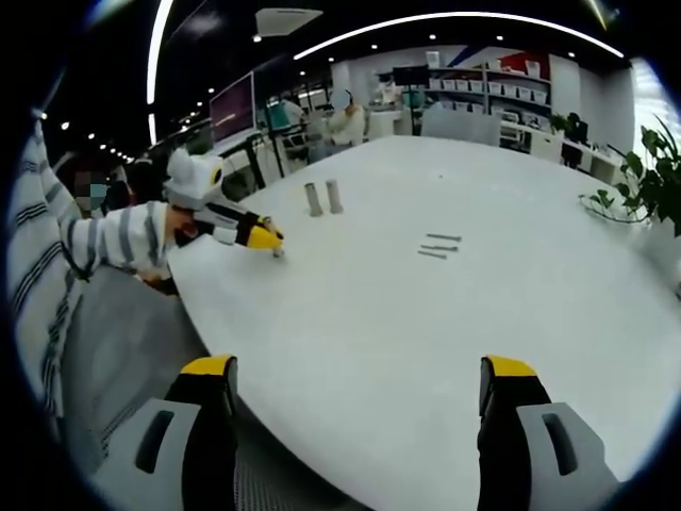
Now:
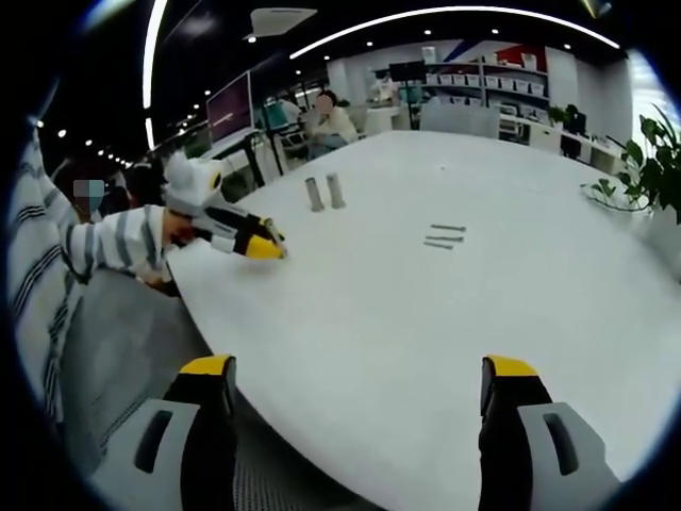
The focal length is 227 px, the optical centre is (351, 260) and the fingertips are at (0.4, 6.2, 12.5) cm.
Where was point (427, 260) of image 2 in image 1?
[422, 268]
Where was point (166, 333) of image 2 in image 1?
[164, 332]
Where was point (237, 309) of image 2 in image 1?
[236, 309]
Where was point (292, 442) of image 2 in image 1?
[286, 443]
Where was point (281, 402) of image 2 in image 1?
[277, 403]
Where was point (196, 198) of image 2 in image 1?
[197, 192]
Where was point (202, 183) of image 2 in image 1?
[203, 178]
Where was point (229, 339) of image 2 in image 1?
[227, 339]
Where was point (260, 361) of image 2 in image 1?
[257, 361]
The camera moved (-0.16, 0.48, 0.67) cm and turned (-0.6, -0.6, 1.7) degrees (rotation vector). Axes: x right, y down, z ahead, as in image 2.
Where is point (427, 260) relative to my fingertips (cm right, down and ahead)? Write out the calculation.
Same point in image 1: (422, 268)
Lens distortion: small
With the camera's turn undone = (422, 268) rotated by (0.6, 0.6, -1.7) degrees = (425, 263)
Shift in y = 263 - 260 = 3 px, too small to triangulate
Depth ≈ 26.6 cm
Right of the camera ≈ 9.3 cm
Down from the camera ≈ 0.0 cm
Offset = (right, down, depth) - fingertips = (9.3, 0.0, 26.6) - (0.4, 6.2, 12.5) = (8.9, -6.2, 14.1) cm
Is that point where the fingertips would close? no
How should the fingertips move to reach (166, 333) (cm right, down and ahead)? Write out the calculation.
Same point in image 1: (164, 332)
Lens distortion: too large to triangulate
Depth ≈ 21.1 cm
Right of the camera ≈ -24.3 cm
Down from the camera ≈ 9.6 cm
Offset = (right, down, depth) - fingertips = (-24.3, 9.6, 21.1) - (0.4, 6.2, 12.5) = (-24.7, 3.4, 8.6) cm
Is that point where the fingertips would close? no
